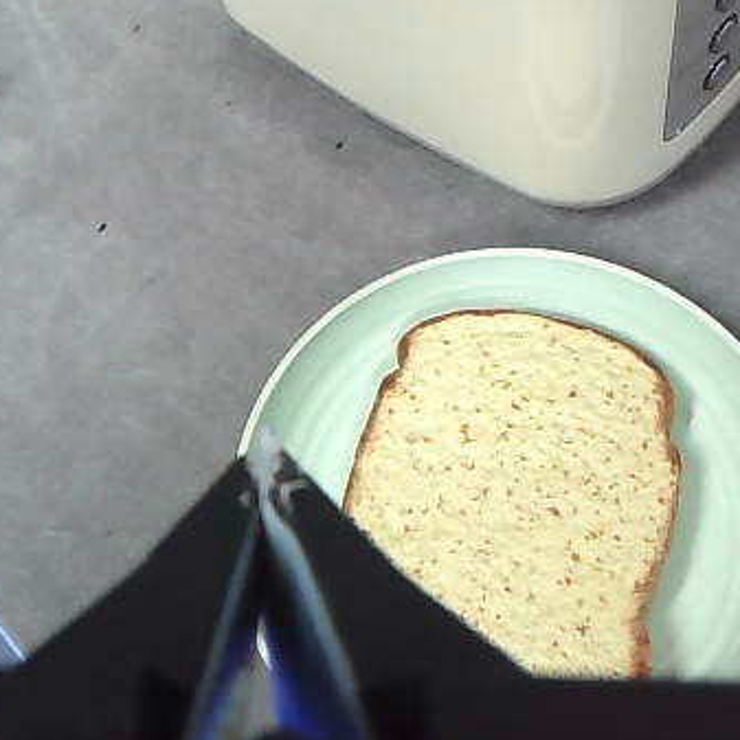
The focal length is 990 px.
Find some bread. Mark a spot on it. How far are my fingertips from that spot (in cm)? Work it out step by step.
Where the fingertips would meet: pixel (273, 526), depth: about 12.3 cm
Bread: pixel (514, 477), depth: about 35.3 cm
Ahead = object depth - fingertip depth = 35.3 - 12.3 = 23.0 cm
Right of the fingertips: about 8.8 cm
Down from the fingertips: about 3.8 cm
Total distance = sqrt(ahead^2 + right^2 + down^2) = sqrt(23.0^2 + 8.8^2 + 3.8^2) = 24.9 cm
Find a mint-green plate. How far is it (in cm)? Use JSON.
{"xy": [738, 589], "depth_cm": 33.4}
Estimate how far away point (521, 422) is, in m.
0.362
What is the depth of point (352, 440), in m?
0.387
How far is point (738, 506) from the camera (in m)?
0.344
